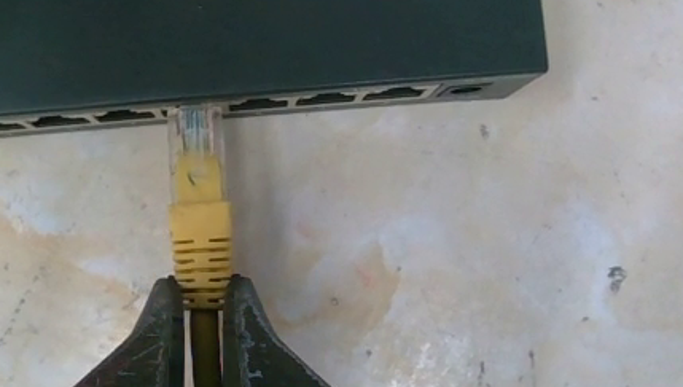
The picture puts the spot at pixel (x=621, y=177) at a depth of 16.9 centimeters.
The picture puts the spot at pixel (x=27, y=282) at a depth of 15.2 centimeters.
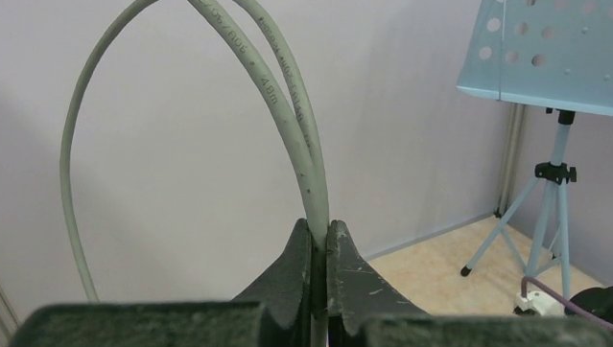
The picture puts the spot at pixel (x=481, y=125) at a depth of 105.7 centimeters.
The picture puts the spot at pixel (x=419, y=215) at a depth of 109.7 centimeters.
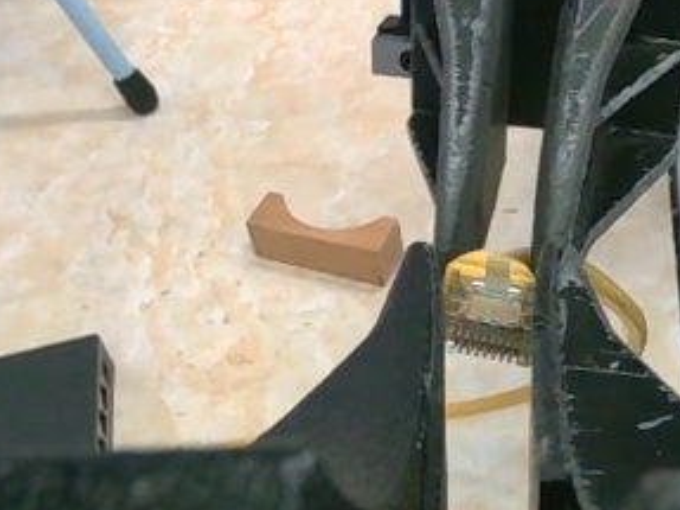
The picture puts the spot at pixel (x=475, y=432) at a depth of 8.4 centimeters.
The picture puts the spot at pixel (x=193, y=226) at a depth of 57.8 centimeters.
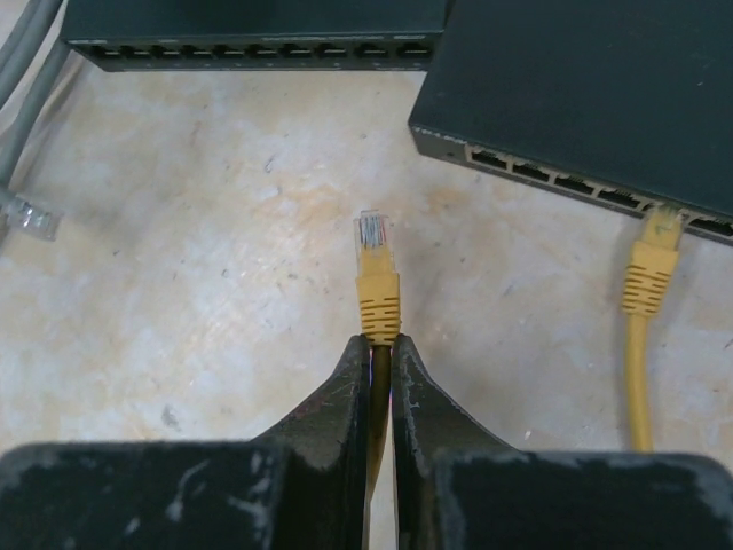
The picture puts the spot at pixel (x=24, y=39) at a depth of 21.5 centimeters.
The picture puts the spot at pixel (x=526, y=159) at a depth of 15.3 centimeters.
